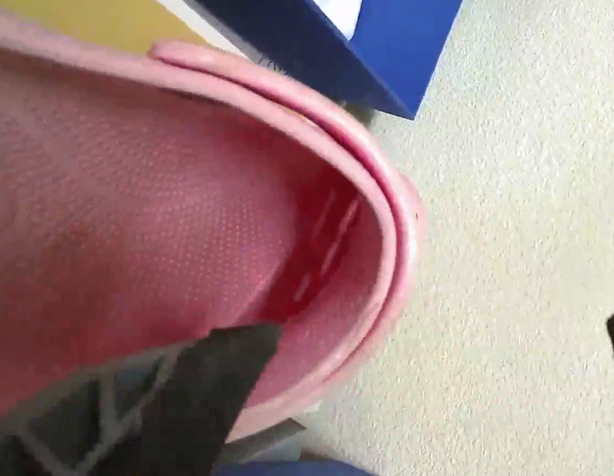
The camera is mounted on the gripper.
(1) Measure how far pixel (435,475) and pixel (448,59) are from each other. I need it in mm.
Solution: Approximately 312 mm.
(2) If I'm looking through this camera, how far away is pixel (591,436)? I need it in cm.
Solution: Approximately 30.6 cm.
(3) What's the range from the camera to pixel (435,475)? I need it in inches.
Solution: Approximately 13.8 in.
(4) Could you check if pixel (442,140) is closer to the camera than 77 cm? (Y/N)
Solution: Y.
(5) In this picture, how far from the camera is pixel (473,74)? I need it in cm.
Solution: Approximately 40.3 cm.
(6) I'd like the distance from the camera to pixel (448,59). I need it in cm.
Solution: Approximately 41.7 cm.
